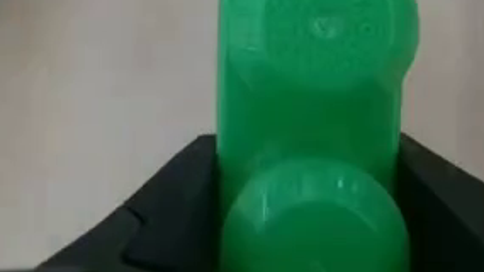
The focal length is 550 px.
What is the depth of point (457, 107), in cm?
16.2
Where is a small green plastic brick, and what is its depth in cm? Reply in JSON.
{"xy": [318, 14], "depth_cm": 7.7}
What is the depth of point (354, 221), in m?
0.07
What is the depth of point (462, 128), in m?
0.16
